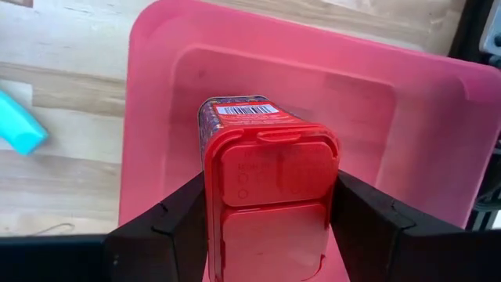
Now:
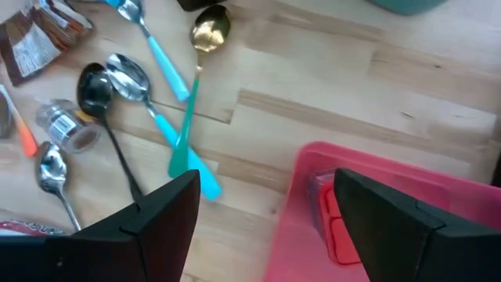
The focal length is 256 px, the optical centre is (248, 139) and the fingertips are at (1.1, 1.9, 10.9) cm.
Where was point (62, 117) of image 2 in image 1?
out of view
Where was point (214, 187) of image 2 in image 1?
[27, 132]
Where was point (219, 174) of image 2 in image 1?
[40, 106]
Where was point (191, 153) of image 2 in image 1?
out of view
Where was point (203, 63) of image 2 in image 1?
out of view
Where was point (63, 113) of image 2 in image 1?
out of view
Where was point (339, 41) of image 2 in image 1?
out of view
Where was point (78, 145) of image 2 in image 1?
out of view
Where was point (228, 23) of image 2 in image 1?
out of view
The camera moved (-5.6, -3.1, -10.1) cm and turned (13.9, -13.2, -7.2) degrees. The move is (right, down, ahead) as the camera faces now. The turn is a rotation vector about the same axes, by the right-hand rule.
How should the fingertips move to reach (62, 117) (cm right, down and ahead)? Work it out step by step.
In image 1: out of view, so can't triangulate
Estimated depth ≈ 26.3 cm
Right of the camera ≈ -19.4 cm
Down from the camera ≈ -2.3 cm
From the fingertips = (right, down, depth) - fingertips = (-19.4, -2.3, 26.3) - (1.1, 1.9, 10.9) = (-20.5, -4.2, 15.4) cm
Between the fingers? no
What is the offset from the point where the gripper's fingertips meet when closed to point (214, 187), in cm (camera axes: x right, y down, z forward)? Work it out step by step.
In image 1: (27, 132)
Lens distortion: small
Corrected for the turn = (27, 132) rotated by (-13.9, 13.2, 7.2) degrees = (111, 171)
Disparity in x = 111 - 214 = -103 px
Pixels from centre = 111 - 248 = -137 px
Depth = (focal length * move right - pixels from centre * move ahead) / disparity = (256 * (-5.6) - (-137) * (-10.1)) / (-103) = (-1433.6 - 1383.7) / (-103) = -2817.3 / (-103) = 27.4 cm
Right of the camera = (x - centre x) * depth / focal length = (214 - 248) * 27.4 / 256 = -3.6 cm
Down from the camera = (y - centre y) * depth / focal length = (187 - 139) * 27.4 / 256 = 5.1 cm
From the fingertips = (right, down, depth) - fingertips = (-3.6, 5.1, 27.4) - (1.1, 1.9, 10.9) = (-4.7, 3.2, 16.5) cm
Between the fingers? no
